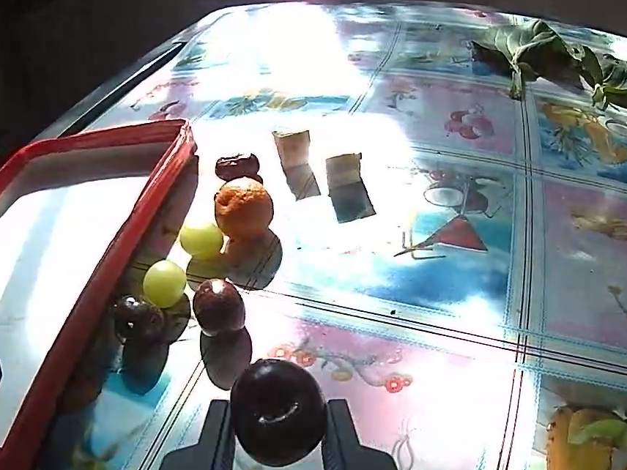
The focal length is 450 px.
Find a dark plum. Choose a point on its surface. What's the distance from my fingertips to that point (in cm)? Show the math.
Where the fingertips would meet: pixel (278, 425), depth ≈ 12.9 cm
Dark plum: pixel (278, 423), depth ≈ 11.2 cm
Forward = object depth - fingertip depth = 11.2 - 12.9 = -1.7 cm
Right of the fingertips ≈ 0.0 cm
Down from the fingertips ≈ -0.5 cm
Total distance = √(forward² + right² + down²) = √((-1.7)² + 0.0² + (-0.5)²) = 1.8 cm
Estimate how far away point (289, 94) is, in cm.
40.0
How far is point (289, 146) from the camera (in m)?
0.295
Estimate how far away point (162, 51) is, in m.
0.576
